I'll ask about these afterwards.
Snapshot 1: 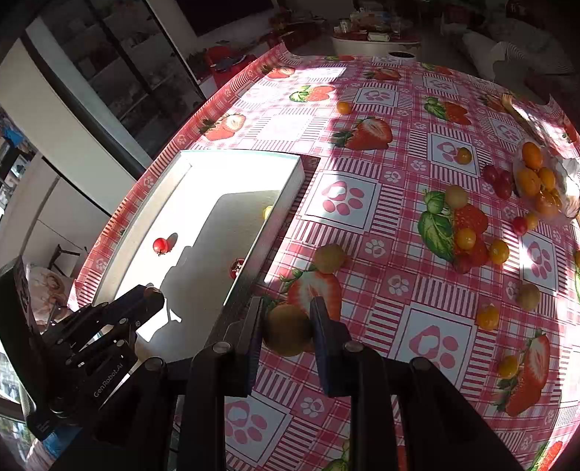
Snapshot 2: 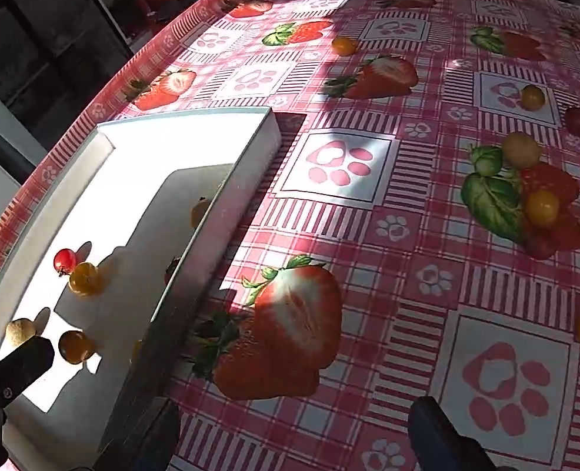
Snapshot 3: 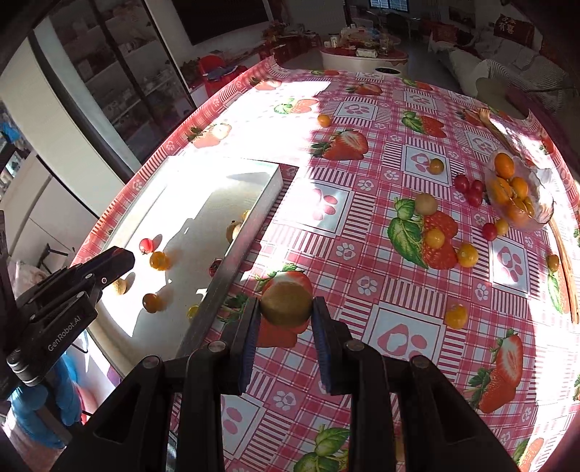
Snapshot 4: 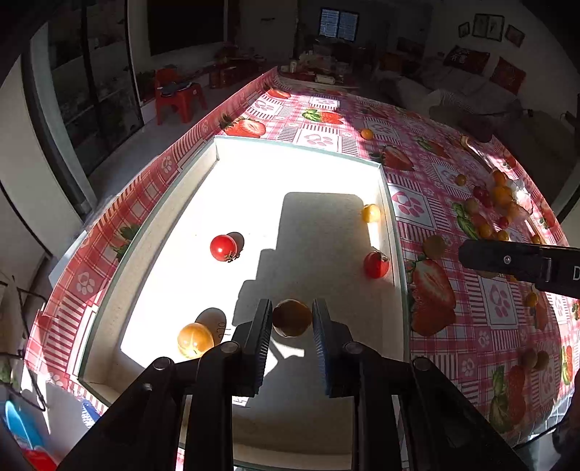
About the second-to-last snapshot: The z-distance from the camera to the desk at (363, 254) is 20.7 cm.
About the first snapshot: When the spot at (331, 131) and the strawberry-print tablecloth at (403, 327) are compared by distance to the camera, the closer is the strawberry-print tablecloth at (403, 327).
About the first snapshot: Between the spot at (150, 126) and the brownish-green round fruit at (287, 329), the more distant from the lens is the spot at (150, 126).
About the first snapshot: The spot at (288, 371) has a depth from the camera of 16.5 cm.
